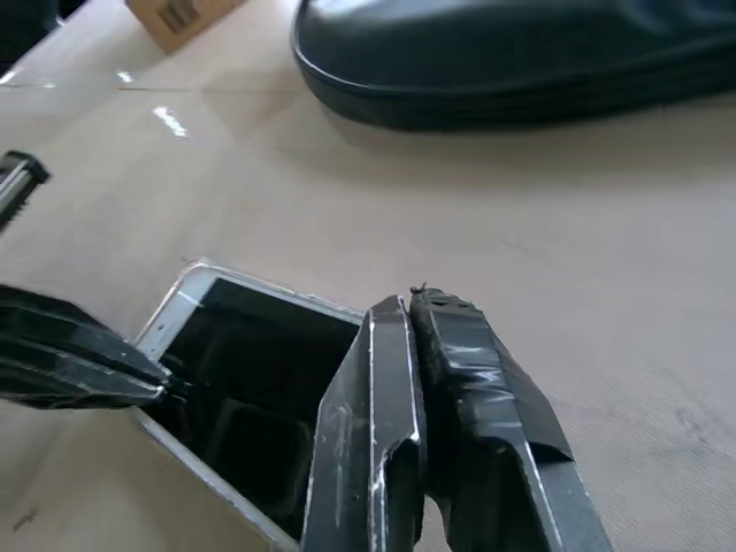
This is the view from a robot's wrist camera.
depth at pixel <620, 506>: 9 cm
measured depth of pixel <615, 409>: 10 cm
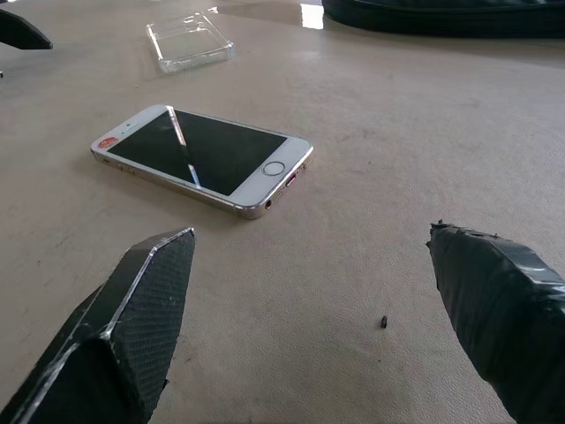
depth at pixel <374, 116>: 21 cm
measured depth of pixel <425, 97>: 22 cm
